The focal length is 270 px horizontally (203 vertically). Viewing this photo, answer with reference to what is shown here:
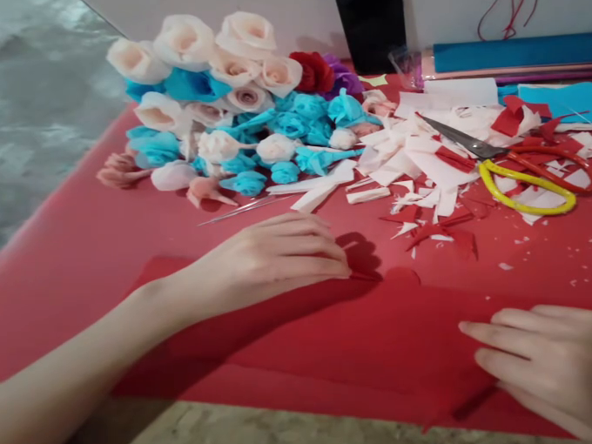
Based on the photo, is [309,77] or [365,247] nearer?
[365,247]

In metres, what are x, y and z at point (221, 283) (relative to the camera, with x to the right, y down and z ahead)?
(-0.038, 0.047, 0.193)

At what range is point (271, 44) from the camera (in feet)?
0.864

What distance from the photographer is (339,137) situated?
0.295 m

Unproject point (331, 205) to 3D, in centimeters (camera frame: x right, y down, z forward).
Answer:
(3.6, -2.1, 28.4)

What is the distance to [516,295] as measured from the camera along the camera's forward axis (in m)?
0.174

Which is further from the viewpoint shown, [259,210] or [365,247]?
[259,210]

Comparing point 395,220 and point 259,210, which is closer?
point 395,220

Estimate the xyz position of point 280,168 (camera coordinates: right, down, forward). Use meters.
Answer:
(-0.014, -0.073, 0.302)

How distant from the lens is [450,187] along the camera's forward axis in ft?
0.742

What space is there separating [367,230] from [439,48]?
1.126 ft

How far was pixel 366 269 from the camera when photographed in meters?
0.238

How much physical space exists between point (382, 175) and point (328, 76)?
0.565 ft

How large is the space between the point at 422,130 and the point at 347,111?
0.084 meters

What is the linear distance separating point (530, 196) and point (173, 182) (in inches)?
14.17

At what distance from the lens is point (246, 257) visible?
189mm

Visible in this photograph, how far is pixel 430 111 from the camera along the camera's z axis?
276mm

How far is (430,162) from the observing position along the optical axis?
0.770 ft

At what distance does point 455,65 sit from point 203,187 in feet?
1.128

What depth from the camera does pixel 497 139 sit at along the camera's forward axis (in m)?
0.221

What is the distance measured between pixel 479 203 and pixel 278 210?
0.200 m
